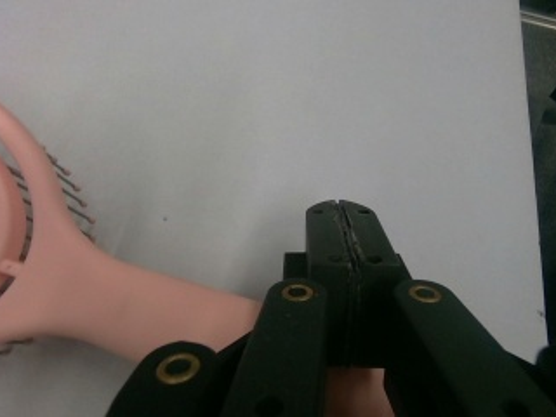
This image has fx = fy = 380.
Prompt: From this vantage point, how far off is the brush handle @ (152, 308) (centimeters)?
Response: ~9.3 cm.

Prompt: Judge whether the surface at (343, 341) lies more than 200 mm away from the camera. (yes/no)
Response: No.

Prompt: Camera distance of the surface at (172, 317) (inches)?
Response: ~3.6 in.

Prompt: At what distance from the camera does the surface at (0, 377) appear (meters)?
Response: ~0.109 m.

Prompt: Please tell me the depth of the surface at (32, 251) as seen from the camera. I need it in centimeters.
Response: ~9.5 cm.

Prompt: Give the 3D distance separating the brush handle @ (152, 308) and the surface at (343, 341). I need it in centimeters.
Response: ~4.7 cm.

